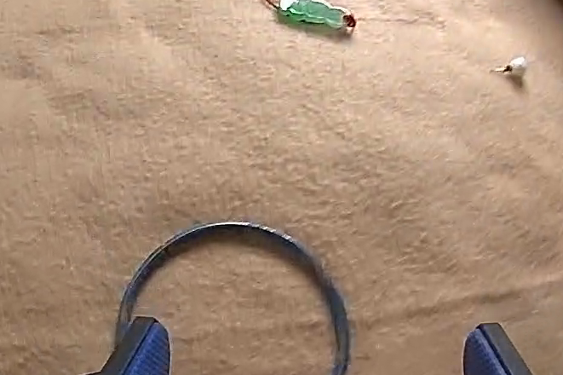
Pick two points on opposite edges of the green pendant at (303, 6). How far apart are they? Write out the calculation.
Physical size ≈ 3.2 cm
Opposite edges: (278, 3), (349, 14)
Size in the image = √((349 - 278)² + (14 - 3)²) = 72 px
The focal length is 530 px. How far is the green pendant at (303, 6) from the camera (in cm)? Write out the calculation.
Depth = focal length · physical size / size in the image = 530 · 3.2 / 72 = 23.6 cm
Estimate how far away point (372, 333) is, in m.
0.160
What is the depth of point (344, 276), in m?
0.167
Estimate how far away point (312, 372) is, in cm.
15.1
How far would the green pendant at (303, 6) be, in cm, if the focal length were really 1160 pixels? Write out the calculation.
Depth = focal length · physical size / size in the image = 1160 · 3.2 / 72 = 51.6 cm
